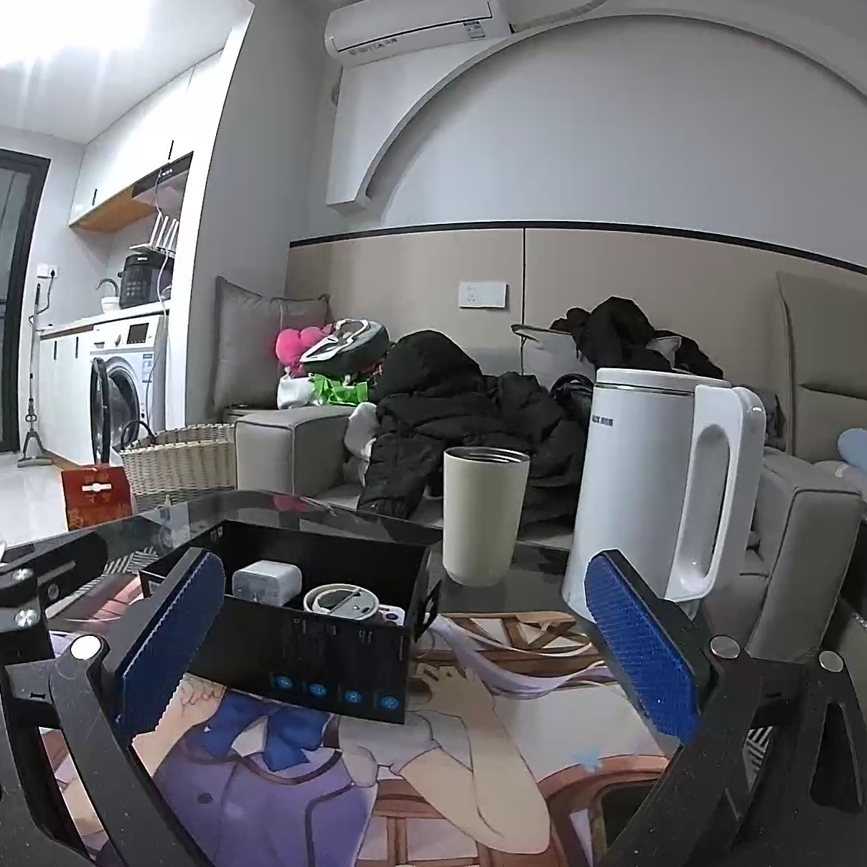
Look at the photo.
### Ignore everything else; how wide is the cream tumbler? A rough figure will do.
around 7 centimetres

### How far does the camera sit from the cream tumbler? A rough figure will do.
around 39 centimetres

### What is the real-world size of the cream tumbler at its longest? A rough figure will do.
around 14 centimetres

